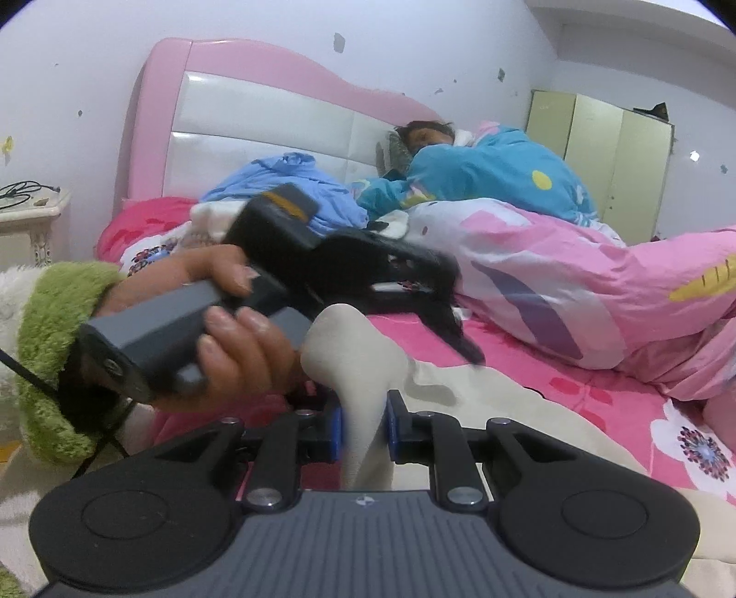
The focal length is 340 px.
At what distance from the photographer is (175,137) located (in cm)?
69.4

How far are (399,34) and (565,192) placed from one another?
95.2 centimetres

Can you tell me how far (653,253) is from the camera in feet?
1.342

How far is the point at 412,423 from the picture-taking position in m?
0.096

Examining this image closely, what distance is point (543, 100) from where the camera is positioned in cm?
169.9

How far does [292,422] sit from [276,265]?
124 mm

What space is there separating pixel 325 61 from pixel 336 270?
110.3 cm

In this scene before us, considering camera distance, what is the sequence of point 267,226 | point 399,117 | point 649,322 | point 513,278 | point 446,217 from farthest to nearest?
point 399,117
point 446,217
point 513,278
point 649,322
point 267,226

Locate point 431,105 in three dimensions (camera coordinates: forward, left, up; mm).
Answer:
(1304, -301, 922)

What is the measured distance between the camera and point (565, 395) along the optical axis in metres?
0.394

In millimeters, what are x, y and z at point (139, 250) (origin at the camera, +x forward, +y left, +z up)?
(467, 370, 102)

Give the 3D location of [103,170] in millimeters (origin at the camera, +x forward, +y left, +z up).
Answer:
(627, 667, 362)

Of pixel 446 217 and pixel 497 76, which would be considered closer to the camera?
pixel 446 217

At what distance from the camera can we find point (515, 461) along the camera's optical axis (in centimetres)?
6.6

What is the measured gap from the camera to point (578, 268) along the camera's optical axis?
434 mm

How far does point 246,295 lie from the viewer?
0.172 m

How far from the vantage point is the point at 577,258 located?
451 millimetres

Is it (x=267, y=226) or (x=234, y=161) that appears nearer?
(x=267, y=226)

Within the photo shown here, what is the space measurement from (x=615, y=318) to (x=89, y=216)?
1135 millimetres

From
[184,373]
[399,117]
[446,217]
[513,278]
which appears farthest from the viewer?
[399,117]

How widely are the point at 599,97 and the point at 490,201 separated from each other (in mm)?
2235

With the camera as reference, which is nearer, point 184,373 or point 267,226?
point 184,373

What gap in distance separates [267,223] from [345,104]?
3.484 feet
